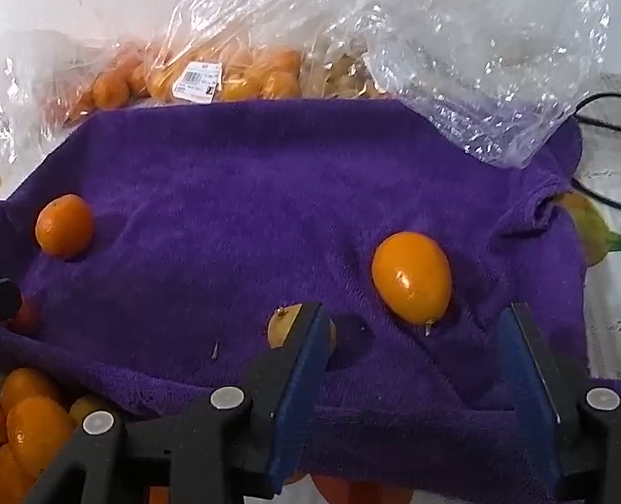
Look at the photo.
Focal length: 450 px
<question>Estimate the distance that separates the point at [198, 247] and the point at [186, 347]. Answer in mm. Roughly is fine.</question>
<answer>65</answer>
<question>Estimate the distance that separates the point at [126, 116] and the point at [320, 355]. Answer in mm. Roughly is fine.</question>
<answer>293</answer>
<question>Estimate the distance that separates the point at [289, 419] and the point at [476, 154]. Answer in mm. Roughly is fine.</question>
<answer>194</answer>
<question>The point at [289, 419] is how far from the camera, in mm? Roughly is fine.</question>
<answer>78</answer>
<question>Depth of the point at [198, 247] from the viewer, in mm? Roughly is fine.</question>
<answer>243</answer>
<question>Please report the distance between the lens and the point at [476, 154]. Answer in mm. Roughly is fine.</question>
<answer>226</answer>
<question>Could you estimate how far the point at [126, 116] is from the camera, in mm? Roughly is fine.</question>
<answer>320</answer>
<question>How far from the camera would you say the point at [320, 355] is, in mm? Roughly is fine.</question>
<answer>102</answer>
